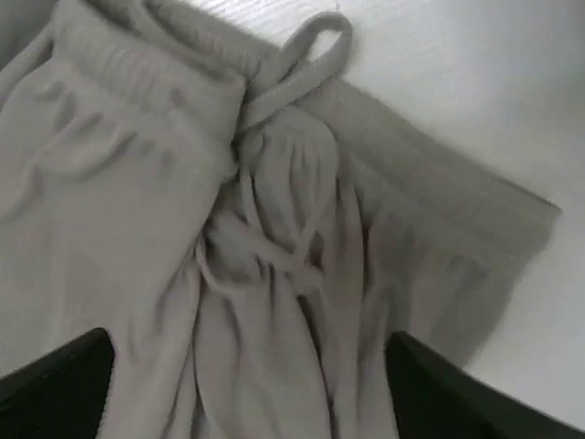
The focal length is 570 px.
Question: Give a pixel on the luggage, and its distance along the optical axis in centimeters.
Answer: Not in this picture.

